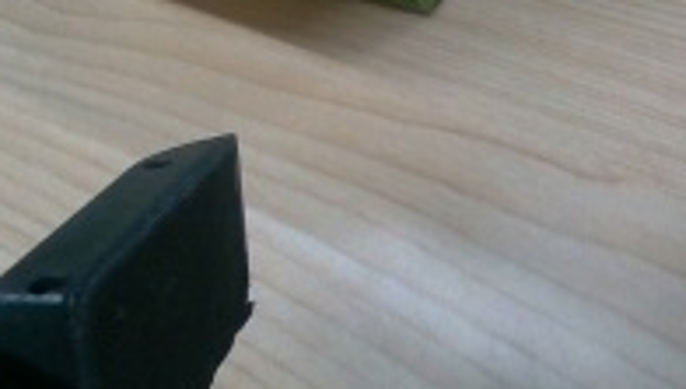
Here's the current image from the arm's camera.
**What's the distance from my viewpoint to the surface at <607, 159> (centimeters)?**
15.8 cm.

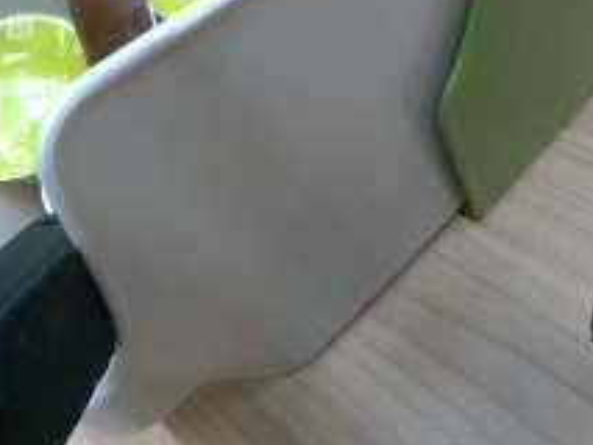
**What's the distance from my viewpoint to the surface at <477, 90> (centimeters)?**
13.1 cm.

